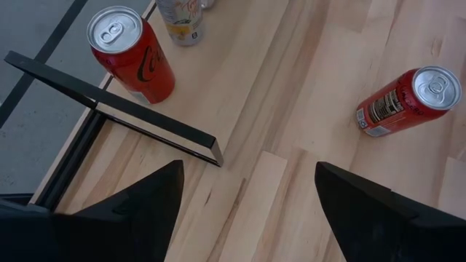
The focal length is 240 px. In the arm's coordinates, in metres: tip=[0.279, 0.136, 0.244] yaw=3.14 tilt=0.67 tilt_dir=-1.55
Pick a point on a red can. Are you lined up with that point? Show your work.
Red can: at (131, 54)
Going straight down, the gripper lands at: (246, 199)
Error right in the image ≈ -0.111 m
Error up in the image ≈ 0.127 m
Image right, in the arm's axes = (cos(yaw), sin(yaw)) = (cos(3.14), sin(3.14)) = (-1.000, 0.002)
Image up, in the arm's axes = (-sin(yaw), cos(yaw)) = (-0.002, -1.000)
Move = error right × image right + error up × image up = -0.111 × (-1.000, 0.002) + 0.127 × (-0.002, -1.000) = (0.111, -0.127) m
New position = tip + move = (0.279, 0.136) + (0.111, -0.127) = (0.390, 0.009) m
Length of the move = √(0.111² + (-0.127)²) = 0.169 m
Lined up (within 0.02 m)? 0.169 ≥ 0.02, so no
